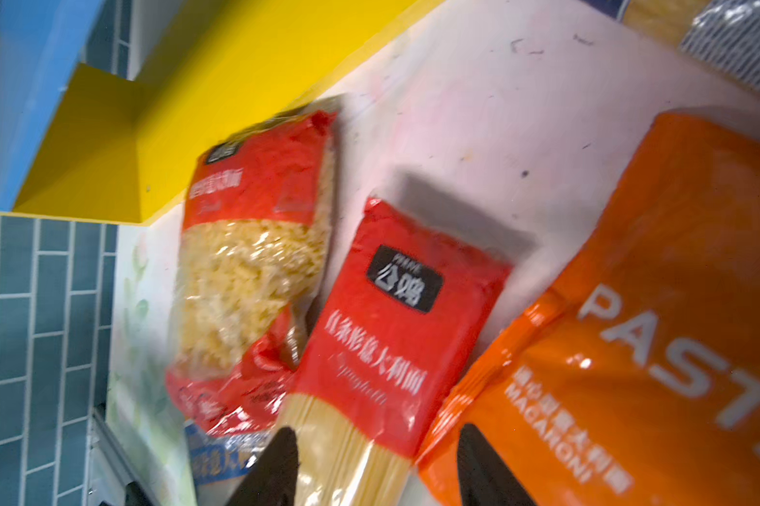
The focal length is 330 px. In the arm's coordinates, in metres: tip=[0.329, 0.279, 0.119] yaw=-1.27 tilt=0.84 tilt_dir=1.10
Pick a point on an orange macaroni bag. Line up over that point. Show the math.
Orange macaroni bag: pixel (643, 398)
Where the gripper would land: (465, 384)
Gap right in the image ≈ 0.063 m
Gap up in the image ≈ 0.007 m, ignoring height (the point only appears below the landing spot because of the viewpoint)
Image right, in the arm's axes = (cos(yaw), sin(yaw)) = (cos(-1.27), sin(-1.27)) = (0.296, -0.955)
Image up, in the arm's axes = (-sin(yaw), cos(yaw)) = (0.955, 0.296)
Move = gap right × image right + gap up × image up = 0.063 × (0.296, -0.955) + 0.007 × (0.955, 0.296) = (0.025, -0.058) m
Goal = tip + move = (0.329, 0.279) + (0.025, -0.058) = (0.354, 0.221) m
Distance to move = √(0.025² + (-0.058)²) = 0.063 m
Lined up to begin with (within 0.02 m)? 0.063 ≥ 0.02, so no
